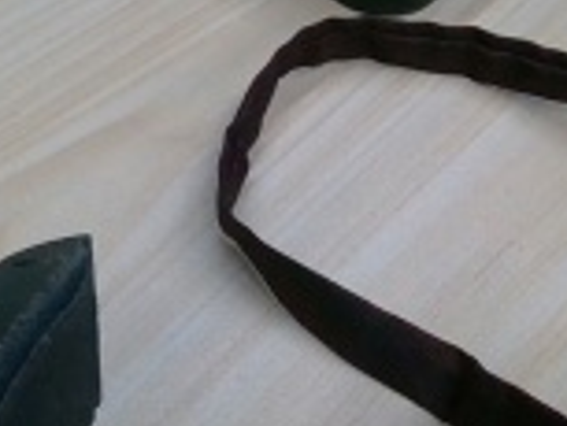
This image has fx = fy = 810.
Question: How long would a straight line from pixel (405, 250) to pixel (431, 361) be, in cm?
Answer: ~3.2 cm

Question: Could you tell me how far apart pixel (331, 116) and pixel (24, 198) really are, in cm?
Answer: ~8.0 cm

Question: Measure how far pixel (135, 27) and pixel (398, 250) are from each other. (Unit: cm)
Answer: ~10.0 cm

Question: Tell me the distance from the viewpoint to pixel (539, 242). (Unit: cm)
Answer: ~19.0 cm

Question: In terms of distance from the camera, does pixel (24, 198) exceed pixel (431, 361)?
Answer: Yes

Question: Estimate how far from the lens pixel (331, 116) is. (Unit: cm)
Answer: ~21.1 cm

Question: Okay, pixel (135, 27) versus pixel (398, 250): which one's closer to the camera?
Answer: Pixel (398, 250)

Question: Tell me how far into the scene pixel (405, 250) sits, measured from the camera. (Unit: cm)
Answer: ~18.7 cm

